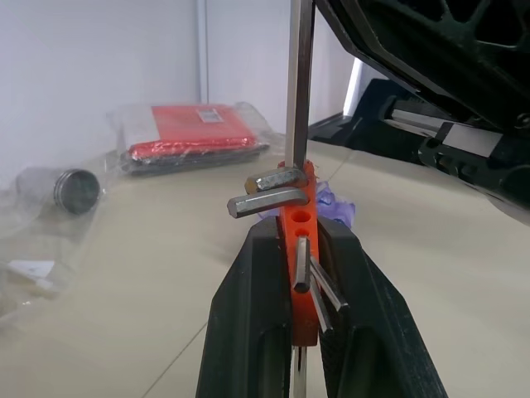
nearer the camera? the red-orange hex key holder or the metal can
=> red-orange hex key holder
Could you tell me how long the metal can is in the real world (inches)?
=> 4.1
